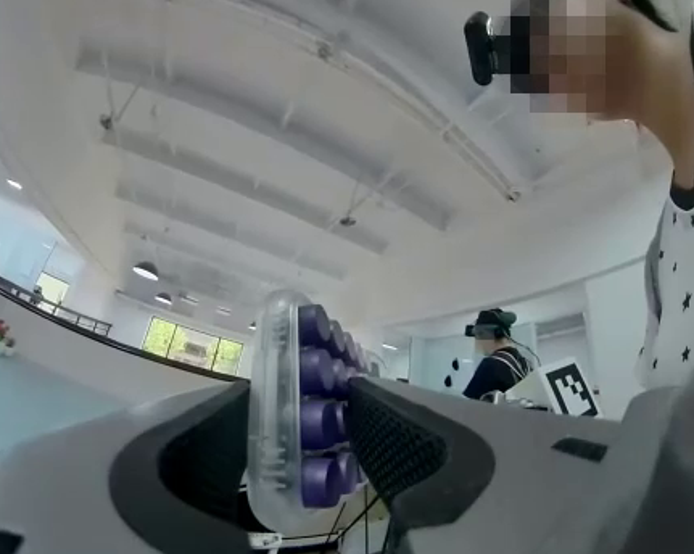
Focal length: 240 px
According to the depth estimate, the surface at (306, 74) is 1.89 m from the camera.
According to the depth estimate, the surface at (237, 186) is 3.41 m from the camera.
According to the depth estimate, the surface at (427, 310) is 3.79 m from the camera.
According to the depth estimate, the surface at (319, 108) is 2.26 m from the camera.
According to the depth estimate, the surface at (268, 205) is 3.68 m from the camera.
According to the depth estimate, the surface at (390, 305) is 4.46 m from the camera.
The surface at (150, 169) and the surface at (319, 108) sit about 3.17 m from each other.
